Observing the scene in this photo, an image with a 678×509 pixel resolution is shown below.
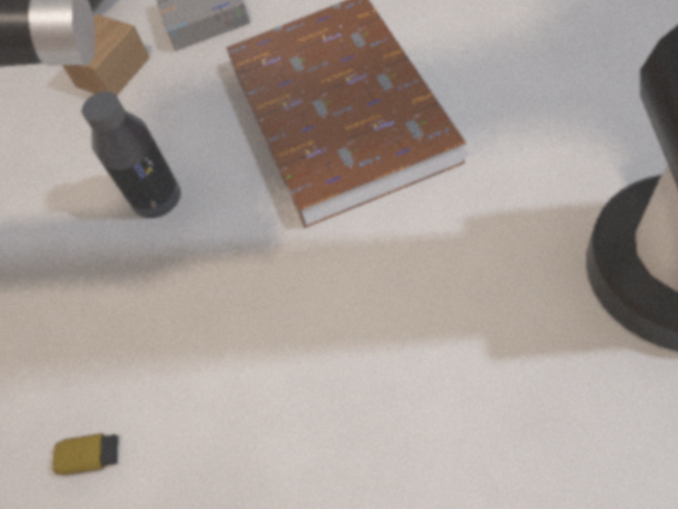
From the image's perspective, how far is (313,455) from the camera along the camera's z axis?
47.2 cm

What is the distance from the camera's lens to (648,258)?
0.468 m

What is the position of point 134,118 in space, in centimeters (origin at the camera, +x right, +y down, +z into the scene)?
(-16.2, -10.8, 52.6)

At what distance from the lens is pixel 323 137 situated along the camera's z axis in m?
0.581

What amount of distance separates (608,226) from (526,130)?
133 mm

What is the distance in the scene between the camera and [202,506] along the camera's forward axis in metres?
0.463

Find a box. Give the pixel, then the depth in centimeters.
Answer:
[200,7], 69.2 centimeters

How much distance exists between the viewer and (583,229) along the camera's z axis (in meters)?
0.535

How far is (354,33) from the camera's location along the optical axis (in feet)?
2.105

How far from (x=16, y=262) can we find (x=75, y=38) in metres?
0.382

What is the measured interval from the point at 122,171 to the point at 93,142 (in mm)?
32

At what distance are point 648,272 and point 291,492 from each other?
0.285 metres

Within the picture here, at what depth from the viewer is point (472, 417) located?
47.2 centimetres

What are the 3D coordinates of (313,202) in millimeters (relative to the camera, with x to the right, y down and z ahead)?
(-21, -42, 548)

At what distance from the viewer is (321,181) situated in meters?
0.557

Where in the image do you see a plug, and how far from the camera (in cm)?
(84,453), 47.9 cm

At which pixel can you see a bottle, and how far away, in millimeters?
(130, 156), 525 millimeters
